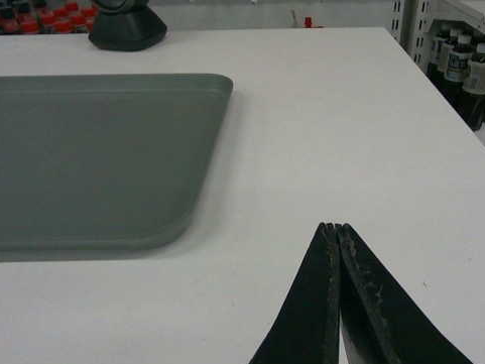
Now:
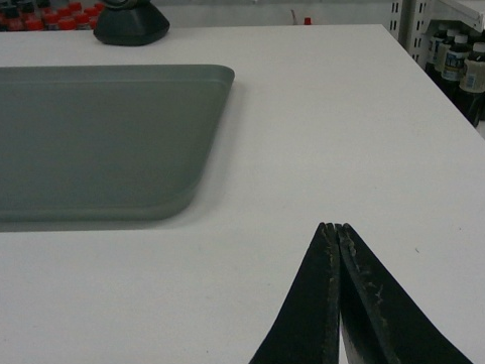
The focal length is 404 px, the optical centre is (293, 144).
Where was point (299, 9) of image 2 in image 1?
[300, 9]
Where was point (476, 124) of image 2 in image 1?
[479, 126]
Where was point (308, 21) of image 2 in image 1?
[308, 21]
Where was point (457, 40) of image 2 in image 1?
[460, 41]
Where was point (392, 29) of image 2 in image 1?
[394, 29]
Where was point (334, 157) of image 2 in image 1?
[337, 176]
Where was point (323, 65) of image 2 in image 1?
[324, 72]
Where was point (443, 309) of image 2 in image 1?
hidden
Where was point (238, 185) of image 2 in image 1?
[237, 207]
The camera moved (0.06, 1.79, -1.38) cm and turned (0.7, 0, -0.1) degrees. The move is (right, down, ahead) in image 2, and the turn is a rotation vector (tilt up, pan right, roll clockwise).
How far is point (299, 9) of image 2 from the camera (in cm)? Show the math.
In image 1: (300, 9)
Lens distortion: small
With the camera's turn undone = (300, 9) rotated by (-0.7, 0, 0.1) degrees = (300, 14)
Parallax in y = 14 - 9 = 5 px, too small to triangulate
Estimated depth ≈ 112.9 cm
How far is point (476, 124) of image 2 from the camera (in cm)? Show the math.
In image 1: (479, 126)
Lens distortion: small
With the camera's turn undone = (479, 126) rotated by (-0.7, 0, 0.1) degrees = (479, 131)
Parallax in y = 131 - 124 = 7 px, too small to triangulate
Estimated depth ≈ 101.4 cm
